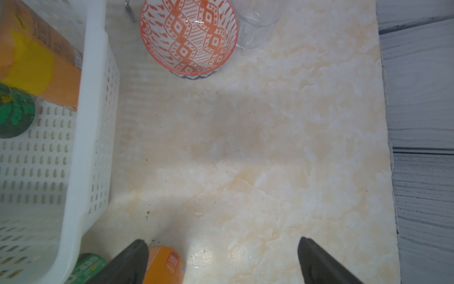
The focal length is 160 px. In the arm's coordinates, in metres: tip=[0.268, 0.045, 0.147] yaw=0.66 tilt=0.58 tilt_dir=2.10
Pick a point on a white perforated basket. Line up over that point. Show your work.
White perforated basket: at (55, 162)
Spot straight below the gripper: (216, 197)
Gap right in the picture ≈ -0.215 m
Gap up in the picture ≈ 0.046 m
Picture right, in the arm's axes = (cos(yaw), sin(yaw)) = (cos(0.66), sin(0.66)) = (0.790, 0.613)
Picture up, in the arm's axes = (-sin(yaw), cos(yaw)) = (-0.613, 0.790)
Move = gap right × picture right + gap up × picture up = -0.215 × (0.790, 0.613) + 0.046 × (-0.613, 0.790) = (-0.198, -0.095) m
Goal = tip + move = (0.268, 0.045) + (-0.198, -0.095) = (0.070, -0.050) m
Length of the move = √((-0.198)² + (-0.095)²) = 0.220 m
Lined up before moving (within 0.02 m)? 0.220 ≥ 0.02, so no
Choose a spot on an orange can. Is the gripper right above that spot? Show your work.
Orange can: at (166, 265)
Spot straight below the gripper: (216, 197)
Gap right in the picture ≈ -0.058 m
Gap up in the picture ≈ -0.063 m
Picture right, in the arm's axes = (cos(yaw), sin(yaw)) = (cos(0.66), sin(0.66)) = (0.790, 0.613)
Picture up, in the arm's axes = (-sin(yaw), cos(yaw)) = (-0.613, 0.790)
Move = gap right × picture right + gap up × picture up = -0.058 × (0.790, 0.613) + (-0.063) × (-0.613, 0.790) = (-0.007, -0.085) m
Goal = tip + move = (0.268, 0.045) + (-0.007, -0.085) = (0.261, -0.040) m
Length of the move = √((-0.007)² + (-0.085)²) = 0.085 m
Lined up (within 0.02 m)? 0.085 ≥ 0.02, so no
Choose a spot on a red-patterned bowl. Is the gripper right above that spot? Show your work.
Red-patterned bowl: at (188, 30)
Spot straight below the gripper: (216, 197)
Gap right in the picture ≈ -0.046 m
Gap up in the picture ≈ 0.226 m
Picture right, in the arm's axes = (cos(yaw), sin(yaw)) = (cos(0.66), sin(0.66)) = (0.790, 0.613)
Picture up, in the arm's axes = (-sin(yaw), cos(yaw)) = (-0.613, 0.790)
Move = gap right × picture right + gap up × picture up = -0.046 × (0.790, 0.613) + 0.226 × (-0.613, 0.790) = (-0.175, 0.150) m
Goal = tip + move = (0.268, 0.045) + (-0.175, 0.150) = (0.093, 0.195) m
Length of the move = √((-0.175)² + 0.150²) = 0.230 m
Lined up (within 0.02 m)? 0.230 ≥ 0.02, so no
